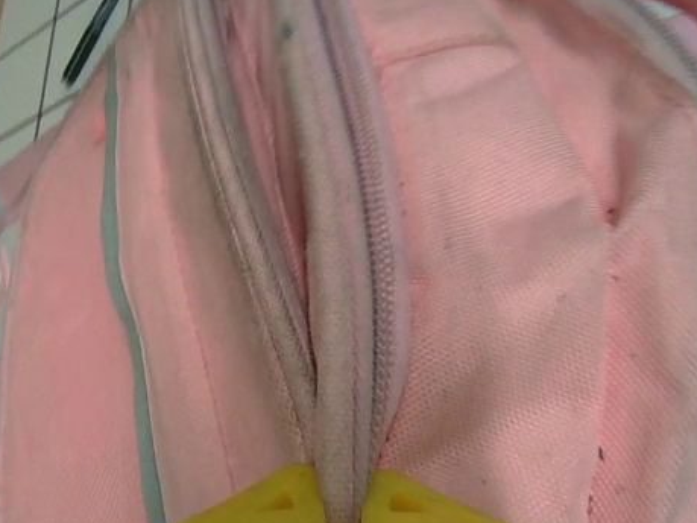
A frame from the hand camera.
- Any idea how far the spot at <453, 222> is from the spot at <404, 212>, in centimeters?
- 1.0cm
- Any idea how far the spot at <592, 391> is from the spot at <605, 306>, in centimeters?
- 1.6cm
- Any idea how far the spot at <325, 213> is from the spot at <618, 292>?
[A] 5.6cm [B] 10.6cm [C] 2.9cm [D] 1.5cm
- A
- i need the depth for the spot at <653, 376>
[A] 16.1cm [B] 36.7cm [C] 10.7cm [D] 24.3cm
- C
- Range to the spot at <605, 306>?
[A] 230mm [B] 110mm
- B
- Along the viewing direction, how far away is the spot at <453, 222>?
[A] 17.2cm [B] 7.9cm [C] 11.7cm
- C
